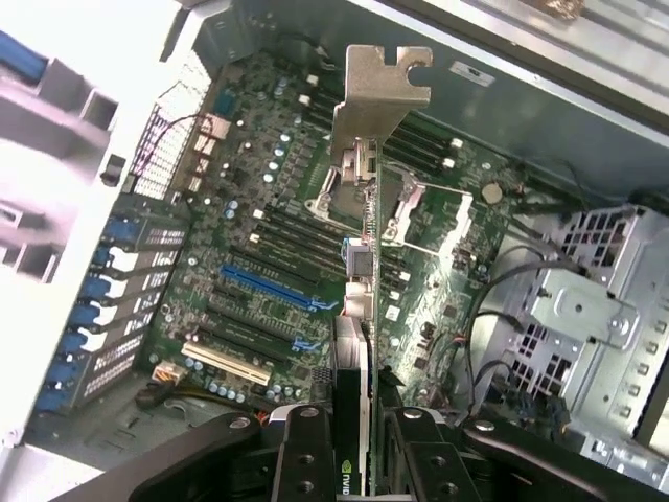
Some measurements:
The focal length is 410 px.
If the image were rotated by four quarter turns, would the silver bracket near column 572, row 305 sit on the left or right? right
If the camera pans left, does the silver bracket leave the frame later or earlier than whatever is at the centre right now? earlier
